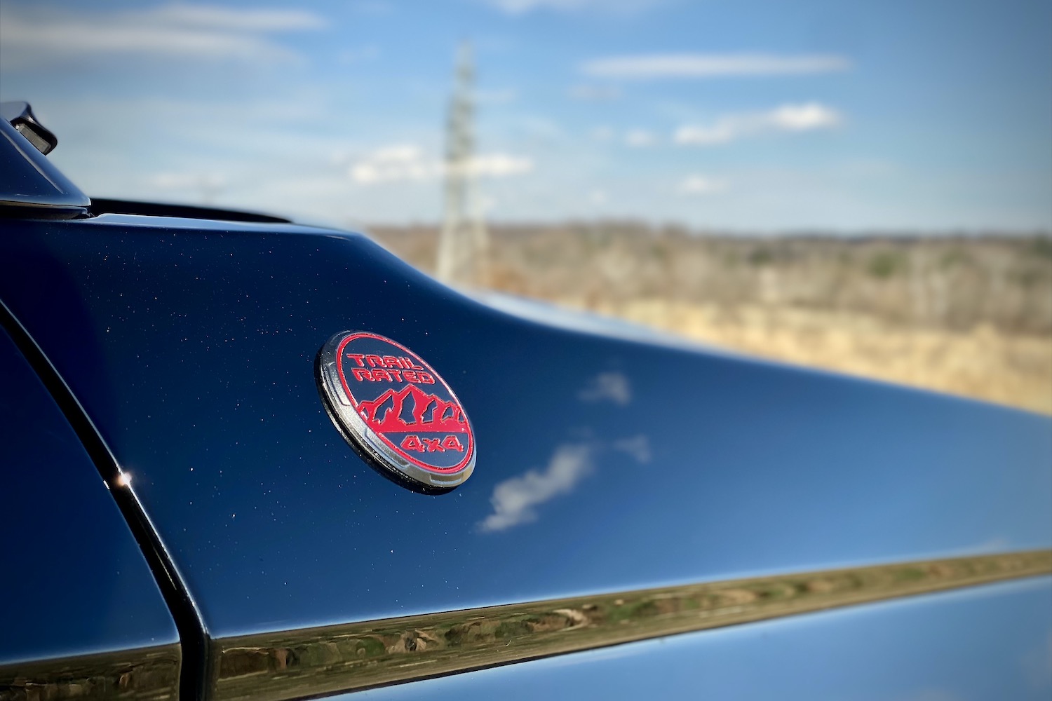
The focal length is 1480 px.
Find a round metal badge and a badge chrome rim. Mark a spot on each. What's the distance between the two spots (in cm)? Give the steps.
Round metal badge: pixel (395, 409), depth ≈ 46.5 cm
Badge chrome rim: pixel (374, 438), depth ≈ 45.5 cm
Difference across the image ≈ 1.1 cm
Depth difference = 46.5 - 45.5 = 1.0 cm
Straight-line distance = √(difference across the image² + depth difference²) = √(1.1² + 1.0²) = 1.5 cm
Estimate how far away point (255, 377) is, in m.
0.45
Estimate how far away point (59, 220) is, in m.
0.45
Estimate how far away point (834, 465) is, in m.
0.59
